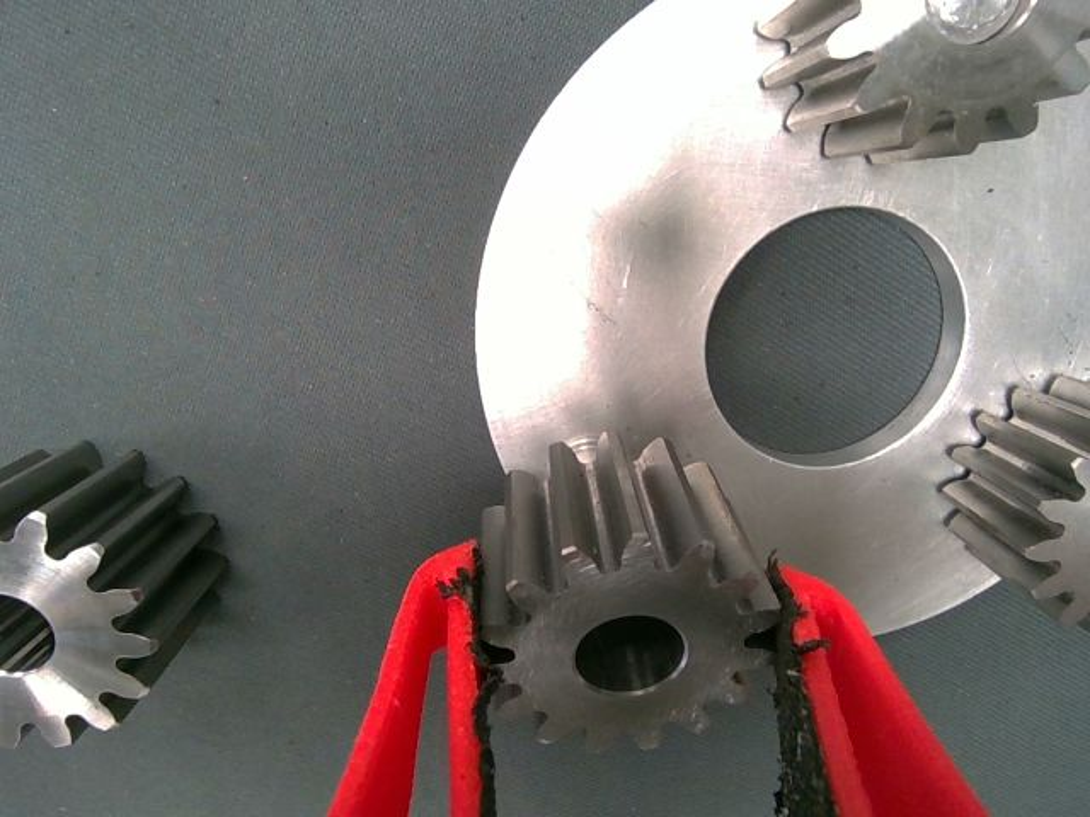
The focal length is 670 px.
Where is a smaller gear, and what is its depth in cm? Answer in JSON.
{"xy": [629, 657], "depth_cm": 9.3}
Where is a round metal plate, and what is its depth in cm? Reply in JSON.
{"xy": [579, 307], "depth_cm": 12.6}
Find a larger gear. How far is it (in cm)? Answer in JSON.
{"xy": [70, 596], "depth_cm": 11.3}
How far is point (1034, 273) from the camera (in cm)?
12.7
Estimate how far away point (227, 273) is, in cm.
12.7
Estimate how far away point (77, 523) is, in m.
0.12
